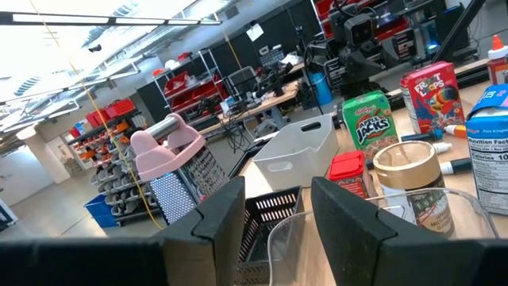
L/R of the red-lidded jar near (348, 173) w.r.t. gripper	right
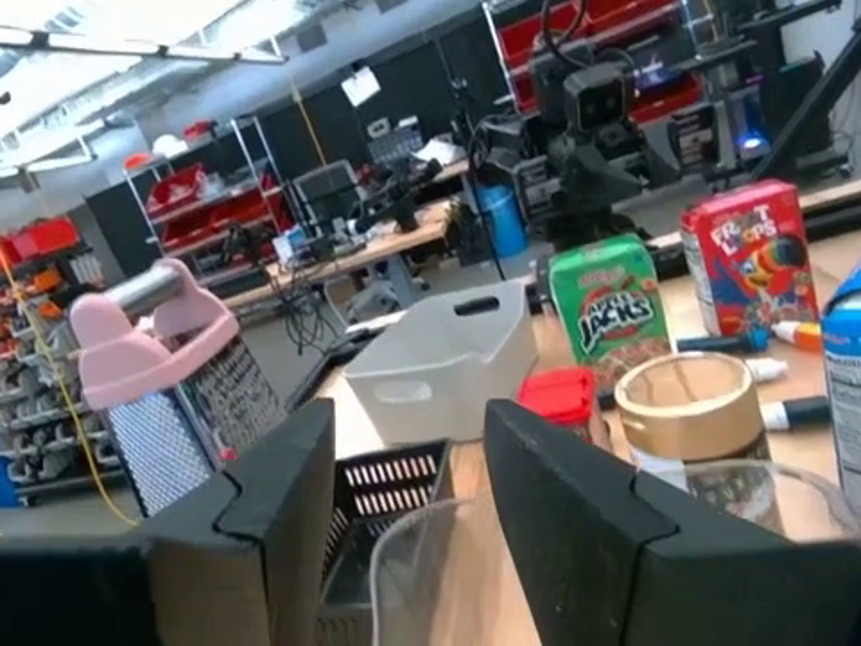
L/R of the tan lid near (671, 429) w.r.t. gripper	right
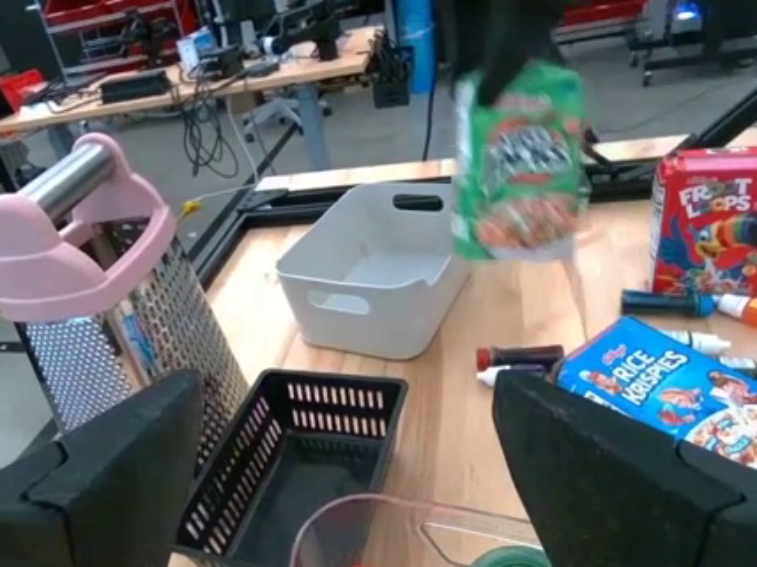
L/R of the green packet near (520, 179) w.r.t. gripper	right
